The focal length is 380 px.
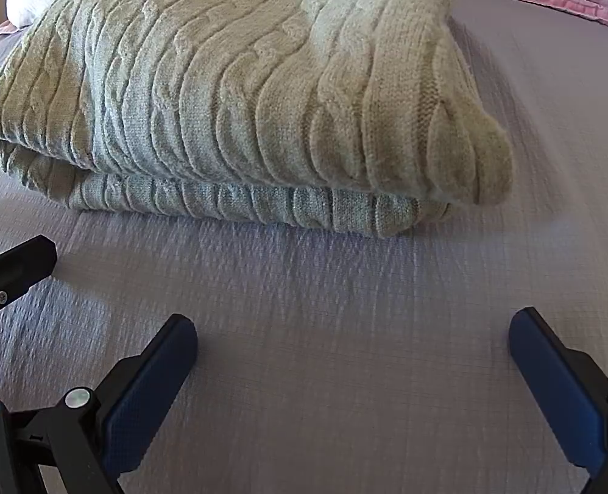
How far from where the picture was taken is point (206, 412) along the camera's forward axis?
3.99 inches

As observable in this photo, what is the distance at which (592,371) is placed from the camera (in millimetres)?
64

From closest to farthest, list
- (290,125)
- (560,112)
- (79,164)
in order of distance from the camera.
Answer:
1. (290,125)
2. (79,164)
3. (560,112)

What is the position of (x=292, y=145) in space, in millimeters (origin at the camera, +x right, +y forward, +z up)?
(-3, 81, 22)

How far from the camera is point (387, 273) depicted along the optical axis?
11.6cm

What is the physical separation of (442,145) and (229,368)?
8.5 centimetres

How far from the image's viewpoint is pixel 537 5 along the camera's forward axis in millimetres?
205

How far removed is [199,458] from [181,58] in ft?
0.37

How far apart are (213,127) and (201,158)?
0.01 meters

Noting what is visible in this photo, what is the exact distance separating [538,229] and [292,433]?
106 millimetres

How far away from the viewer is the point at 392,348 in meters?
0.10

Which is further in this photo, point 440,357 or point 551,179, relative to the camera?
point 551,179

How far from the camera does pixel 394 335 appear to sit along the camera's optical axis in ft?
0.35

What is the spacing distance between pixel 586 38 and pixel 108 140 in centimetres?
29.2

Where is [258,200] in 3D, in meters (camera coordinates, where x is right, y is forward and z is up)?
(-0.015, 0.121, 0.015)

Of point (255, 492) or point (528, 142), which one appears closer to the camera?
point (255, 492)

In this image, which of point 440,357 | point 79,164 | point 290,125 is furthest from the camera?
point 79,164

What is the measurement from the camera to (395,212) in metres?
0.11

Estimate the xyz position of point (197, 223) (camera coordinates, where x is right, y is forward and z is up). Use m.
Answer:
(-0.040, 0.136, 0.008)

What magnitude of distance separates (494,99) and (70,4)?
8.07 inches

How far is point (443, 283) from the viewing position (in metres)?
0.11

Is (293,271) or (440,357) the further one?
(293,271)

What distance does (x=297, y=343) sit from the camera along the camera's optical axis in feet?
0.36
